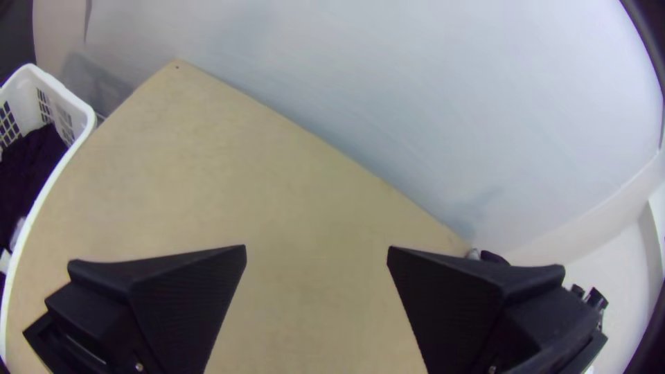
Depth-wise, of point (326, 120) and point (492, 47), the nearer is point (492, 47).
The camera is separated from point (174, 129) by 34.5 cm.
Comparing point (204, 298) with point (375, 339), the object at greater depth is point (375, 339).
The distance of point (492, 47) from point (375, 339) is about 59.5 cm.
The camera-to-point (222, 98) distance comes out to 42.9 cm.
